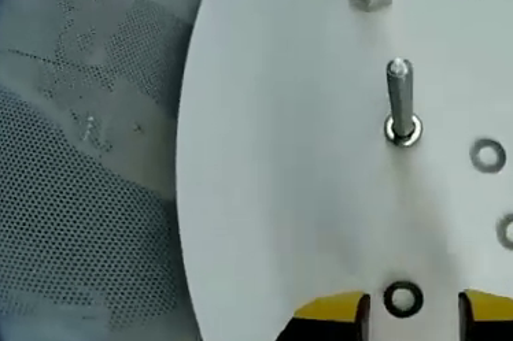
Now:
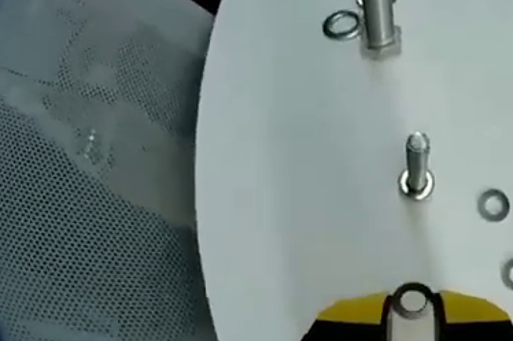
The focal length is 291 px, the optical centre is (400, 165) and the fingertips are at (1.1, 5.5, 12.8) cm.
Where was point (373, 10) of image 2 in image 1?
out of view
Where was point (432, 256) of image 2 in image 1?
[421, 212]
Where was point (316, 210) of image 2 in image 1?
[296, 164]
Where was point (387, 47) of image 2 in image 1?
out of view
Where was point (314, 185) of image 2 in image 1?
[296, 138]
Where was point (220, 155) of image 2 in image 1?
[203, 114]
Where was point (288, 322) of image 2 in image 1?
[271, 304]
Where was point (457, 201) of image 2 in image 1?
[448, 150]
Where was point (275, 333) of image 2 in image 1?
[258, 316]
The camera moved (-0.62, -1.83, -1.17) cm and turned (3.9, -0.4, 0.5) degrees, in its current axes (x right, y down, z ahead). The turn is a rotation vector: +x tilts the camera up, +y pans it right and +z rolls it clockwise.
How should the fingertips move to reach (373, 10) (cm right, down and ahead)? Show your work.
Same point in image 1: out of view, so can't triangulate
Estimated depth ~ 16.4 cm
Right of the camera ~ -1.7 cm
Down from the camera ~ -9.8 cm
From the fingertips = (right, down, depth) - fingertips = (-1.7, -9.8, 16.4) - (1.1, 5.5, 12.8) = (-2.8, -15.3, 3.6) cm
Between the fingers? no
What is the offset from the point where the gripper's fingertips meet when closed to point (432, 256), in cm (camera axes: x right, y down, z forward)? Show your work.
Same point in image 1: (421, 212)
Lens distortion: too large to triangulate
Estimated depth ~ 15.8 cm
Right of the camera ~ 1.8 cm
Down from the camera ~ 5.2 cm
From the fingertips = (right, down, depth) - fingertips = (1.8, 5.2, 15.8) - (1.1, 5.5, 12.8) = (0.7, -0.3, 3.0) cm
Between the fingers? no
